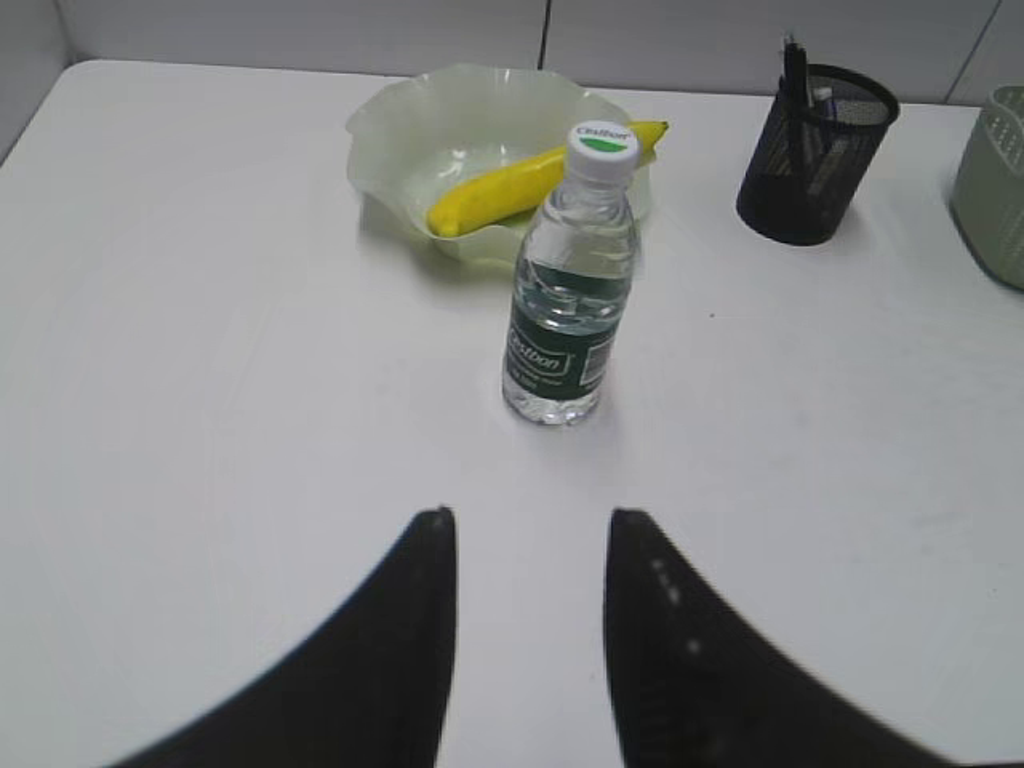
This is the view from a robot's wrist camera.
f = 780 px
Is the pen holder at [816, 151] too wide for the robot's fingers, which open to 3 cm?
yes
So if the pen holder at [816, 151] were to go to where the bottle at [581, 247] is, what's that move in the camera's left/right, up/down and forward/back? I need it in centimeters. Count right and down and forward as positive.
-17.4, 8.8, -17.8
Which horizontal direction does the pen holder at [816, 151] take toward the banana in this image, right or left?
left
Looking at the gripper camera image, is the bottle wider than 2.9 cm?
yes
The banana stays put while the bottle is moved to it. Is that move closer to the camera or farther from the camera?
farther
